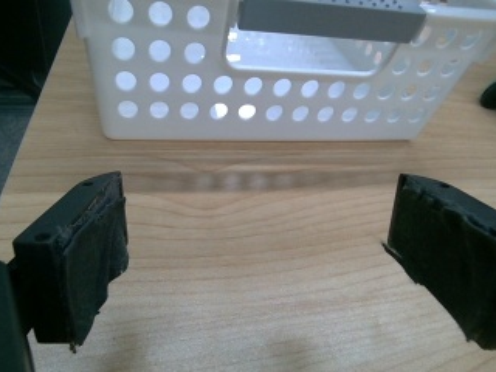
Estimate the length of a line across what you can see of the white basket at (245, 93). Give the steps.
Physical span ~ 19.0 cm
Edge pixels: (92, 70), (465, 70)
Apparent span = 465 - 92 = 373 px
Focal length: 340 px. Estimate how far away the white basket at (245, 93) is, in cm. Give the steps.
Distance from the camera = focal length * physical span / apparent span = 340 * 19.0 / 373 = 17.3 cm
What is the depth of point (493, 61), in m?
0.350
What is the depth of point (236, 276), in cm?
13.4
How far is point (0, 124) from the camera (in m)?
1.137
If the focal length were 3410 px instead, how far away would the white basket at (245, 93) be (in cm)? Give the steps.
Distance from the camera = focal length * physical span / apparent span = 3410 * 19.0 / 373 = 173.7 cm
